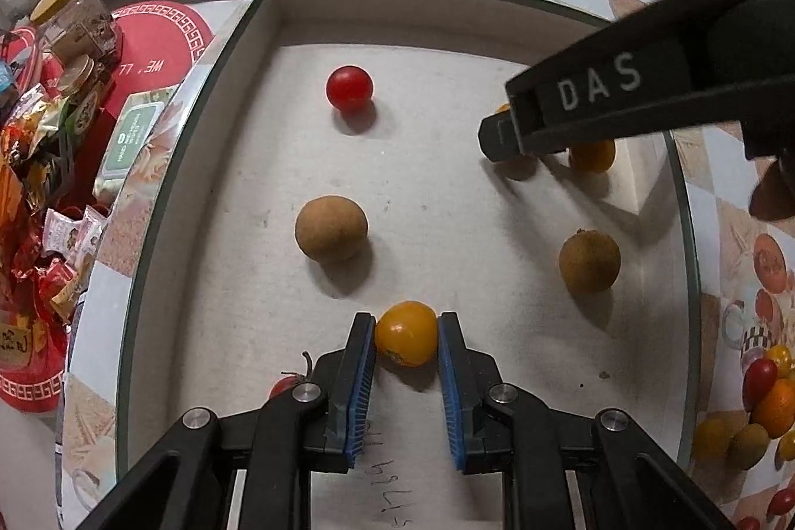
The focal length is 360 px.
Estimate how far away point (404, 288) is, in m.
0.135
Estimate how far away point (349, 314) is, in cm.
13.1
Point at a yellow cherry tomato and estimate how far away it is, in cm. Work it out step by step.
Position in the image: (405, 333)
Edges: (406, 301), (406, 366)
Span in pixels = 366 - 301 = 65 px
Actual span: about 2.2 cm
Distance from the camera = focal length * actual span / span in pixels = 360 * 2.2 / 65 = 12.2 cm
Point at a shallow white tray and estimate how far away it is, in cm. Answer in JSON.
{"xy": [228, 305], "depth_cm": 13.0}
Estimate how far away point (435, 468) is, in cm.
11.4
